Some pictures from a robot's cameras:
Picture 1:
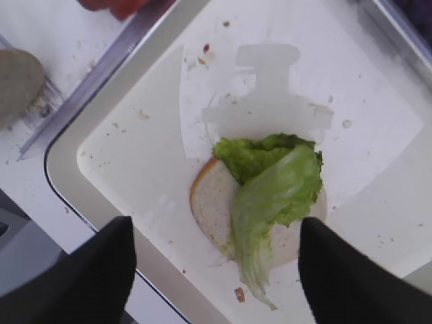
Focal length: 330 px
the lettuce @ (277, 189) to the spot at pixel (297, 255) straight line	7.6 cm
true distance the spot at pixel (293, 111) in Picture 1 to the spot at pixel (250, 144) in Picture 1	3.7 cm
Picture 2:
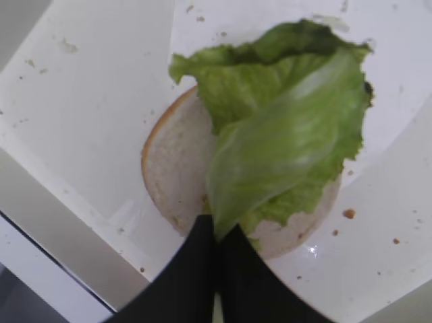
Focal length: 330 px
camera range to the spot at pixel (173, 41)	15.6 cm
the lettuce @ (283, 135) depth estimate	9.2 cm
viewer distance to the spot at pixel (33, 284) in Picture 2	21.4 cm
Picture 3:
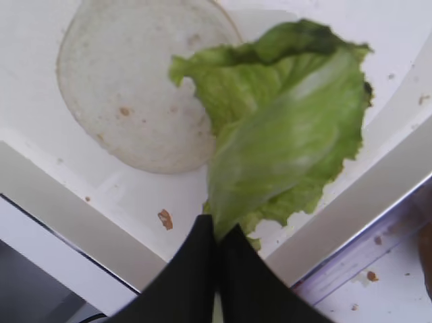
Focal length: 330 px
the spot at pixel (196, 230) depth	10.3 cm
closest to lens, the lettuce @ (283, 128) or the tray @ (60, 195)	The lettuce
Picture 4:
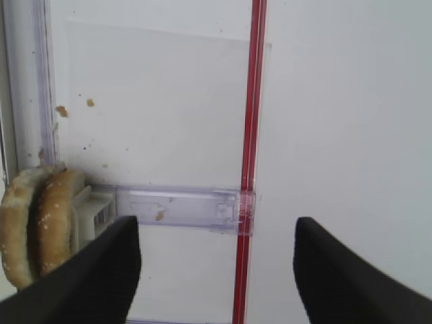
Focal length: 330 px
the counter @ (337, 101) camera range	25.5 cm
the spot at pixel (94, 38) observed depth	25.1 cm
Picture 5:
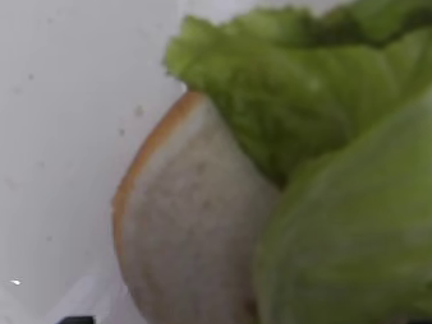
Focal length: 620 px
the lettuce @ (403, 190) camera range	9.0 cm
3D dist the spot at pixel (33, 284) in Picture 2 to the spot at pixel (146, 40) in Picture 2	17.2 cm
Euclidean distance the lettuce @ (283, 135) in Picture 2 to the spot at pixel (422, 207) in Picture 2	11.5 cm
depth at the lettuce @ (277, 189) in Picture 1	19.0 cm
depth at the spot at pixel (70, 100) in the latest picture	14.5 cm
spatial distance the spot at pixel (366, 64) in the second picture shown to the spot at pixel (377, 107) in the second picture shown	2.1 cm
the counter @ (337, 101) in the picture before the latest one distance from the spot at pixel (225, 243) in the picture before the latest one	14.9 cm
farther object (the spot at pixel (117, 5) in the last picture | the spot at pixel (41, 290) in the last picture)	The spot at pixel (41, 290) in the last picture
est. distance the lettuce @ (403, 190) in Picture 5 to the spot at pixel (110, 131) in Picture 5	7.6 cm
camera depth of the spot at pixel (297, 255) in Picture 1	23.9 cm
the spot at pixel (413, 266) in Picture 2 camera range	17.4 cm
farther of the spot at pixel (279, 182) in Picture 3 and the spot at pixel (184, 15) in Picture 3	The spot at pixel (184, 15) in Picture 3
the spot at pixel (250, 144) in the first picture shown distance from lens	21.7 cm
